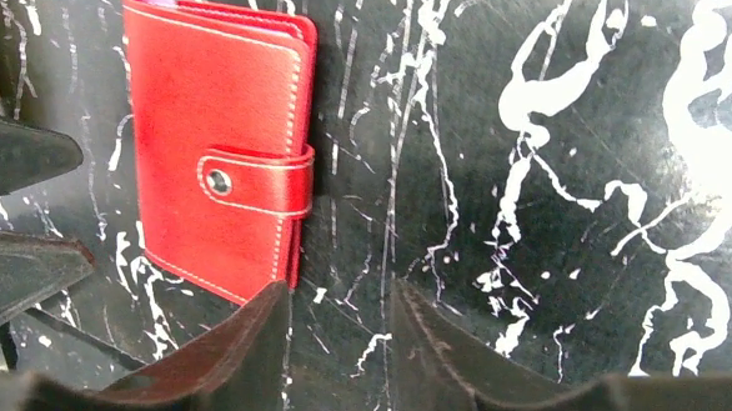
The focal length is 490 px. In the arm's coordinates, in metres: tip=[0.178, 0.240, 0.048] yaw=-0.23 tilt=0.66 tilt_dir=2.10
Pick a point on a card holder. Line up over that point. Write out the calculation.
Card holder: pixel (221, 73)
Where the gripper would land: (384, 250)
Gap right in the picture ~ -0.049 m
Gap up in the picture ~ 0.060 m
Picture right, in the arm's axes = (cos(yaw), sin(yaw)) = (cos(-0.23), sin(-0.23)) = (0.974, -0.228)
Picture up, in the arm's axes = (-sin(yaw), cos(yaw)) = (0.228, 0.974)
Move = gap right * picture right + gap up * picture up = -0.049 * (0.974, -0.228) + 0.060 * (0.228, 0.974) = (-0.034, 0.070) m
Goal = tip + move = (0.178, 0.240) + (-0.034, 0.070) = (0.144, 0.310) m
Distance to move = sqrt((-0.034)**2 + 0.070**2) = 0.078 m
Already lined up (within 0.02 m)? 0.078 >= 0.02, so no
